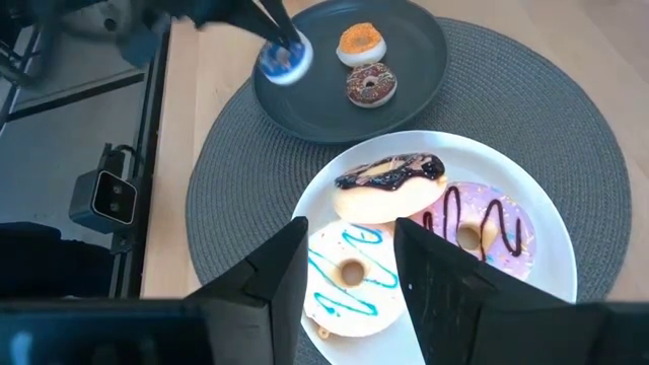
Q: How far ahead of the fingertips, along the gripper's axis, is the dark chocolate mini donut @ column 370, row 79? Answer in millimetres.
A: 232 millimetres
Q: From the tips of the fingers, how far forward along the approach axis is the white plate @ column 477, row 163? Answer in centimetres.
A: 15.3 centimetres
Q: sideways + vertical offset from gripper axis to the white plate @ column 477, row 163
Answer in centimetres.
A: Right 11.0 centimetres, then down 2.1 centimetres
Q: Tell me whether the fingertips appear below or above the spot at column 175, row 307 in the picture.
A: Above
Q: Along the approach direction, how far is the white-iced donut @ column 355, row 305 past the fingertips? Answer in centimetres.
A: 7.8 centimetres
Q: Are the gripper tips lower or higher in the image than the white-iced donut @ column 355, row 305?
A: Higher
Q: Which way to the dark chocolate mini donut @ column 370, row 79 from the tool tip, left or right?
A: Right
